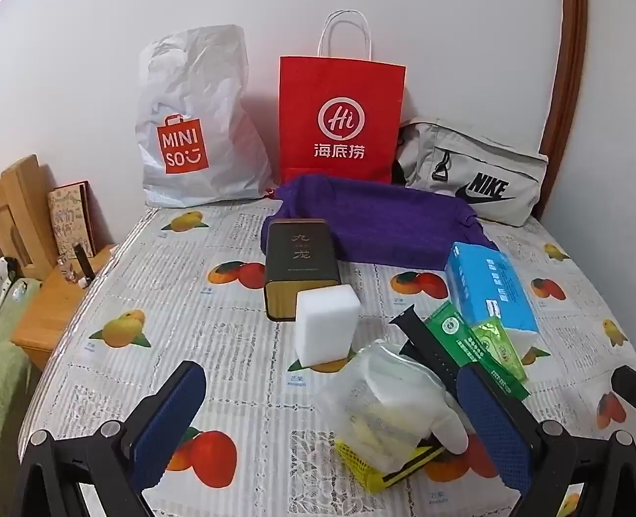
depth from camera for the spot at pixel x=87, y=285
Answer in a sentence. -> It's roughly 23.2 in from the lens.
How far away from the viewer does the spot at pixel x=439, y=366 sit? Tell me briefly. -> Close to 9.6 in.
What's the straight distance from the spot at pixel x=563, y=188 over to the spot at pixel x=283, y=270? Tell me briefly. -> Roughly 32.3 in.
